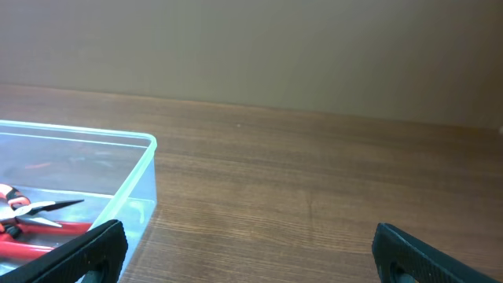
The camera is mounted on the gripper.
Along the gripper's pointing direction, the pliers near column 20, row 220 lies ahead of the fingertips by 13.8 centimetres.
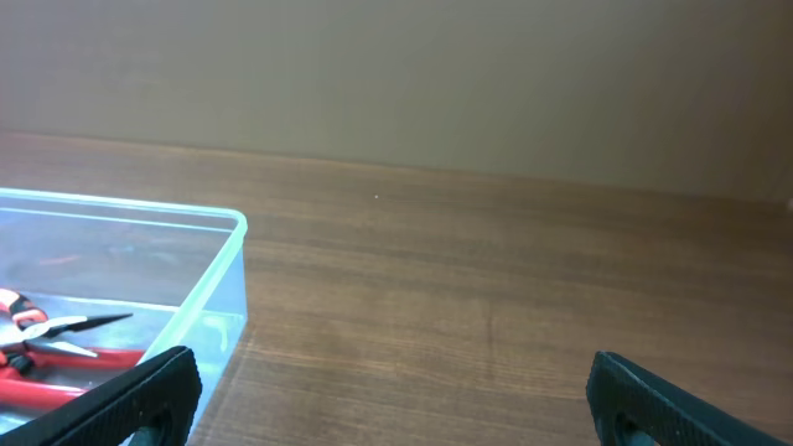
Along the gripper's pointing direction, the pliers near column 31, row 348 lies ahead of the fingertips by 13.8 centimetres.
